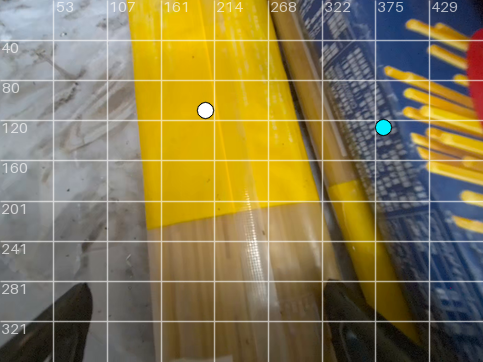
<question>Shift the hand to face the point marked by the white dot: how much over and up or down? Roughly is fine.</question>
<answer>Move the gripper 0 mm to the left and 60 mm up.</answer>
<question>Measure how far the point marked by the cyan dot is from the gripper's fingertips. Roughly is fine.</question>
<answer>The point marked by the cyan dot is 89 mm away.</answer>
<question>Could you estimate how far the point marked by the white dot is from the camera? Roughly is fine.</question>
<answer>About 109 mm.</answer>
